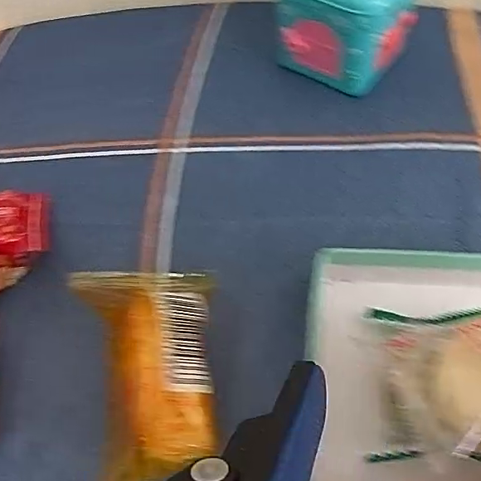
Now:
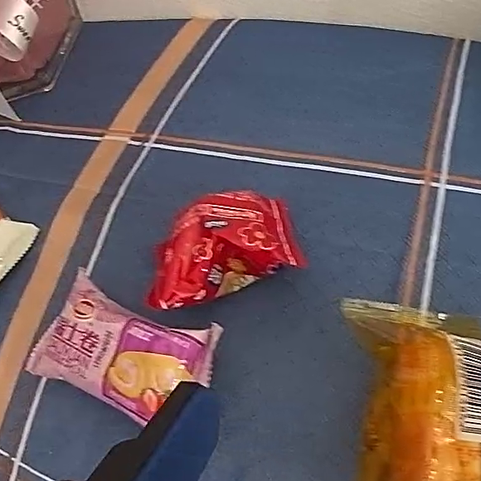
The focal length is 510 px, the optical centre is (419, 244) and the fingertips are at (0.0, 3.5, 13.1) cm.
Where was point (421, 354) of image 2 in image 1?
[133, 314]
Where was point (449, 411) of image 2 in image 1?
[159, 365]
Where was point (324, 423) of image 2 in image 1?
[86, 392]
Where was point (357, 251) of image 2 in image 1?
[103, 228]
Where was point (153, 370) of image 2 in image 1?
out of view
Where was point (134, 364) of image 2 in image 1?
out of view
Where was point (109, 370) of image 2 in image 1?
out of view
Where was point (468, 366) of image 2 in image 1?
[177, 320]
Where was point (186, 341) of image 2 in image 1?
out of view
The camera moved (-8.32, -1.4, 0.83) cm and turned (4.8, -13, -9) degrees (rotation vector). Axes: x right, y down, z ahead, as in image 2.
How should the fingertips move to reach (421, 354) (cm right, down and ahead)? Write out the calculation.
Match in image 1: (133, 314)
Lens distortion: too large to triangulate
Depth by eye ≈ 20.5 cm
Right of the camera = (x − centre x) × depth / focal length = (421 − 419) × 20.5 / 510 = 0.1 cm
Down from the camera = (y − centre y) × depth / focal length = (354 − 244) × 20.5 / 510 = 4.4 cm
From the fingertips = (right, down, depth) − fingertips = (0.1, 4.4, 20.5) − (0.0, 3.5, 13.1) = (0.1, 0.9, 7.4) cm
Would closing now pinch that exact spot? no
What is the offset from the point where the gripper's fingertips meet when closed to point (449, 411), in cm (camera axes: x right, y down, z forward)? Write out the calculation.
Match in image 1: (159, 365)
Lens distortion: too large to triangulate
Depth by eye ≈ 19.3 cm
Right of the camera ≈ 1.2 cm
Down from the camera ≈ 6.6 cm
From the fingertips = (right, down, depth) − fingertips = (1.2, 6.6, 19.3) − (0.0, 3.5, 13.1) = (1.2, 3.1, 6.2) cm
Would closing now pinch that exact spot? no
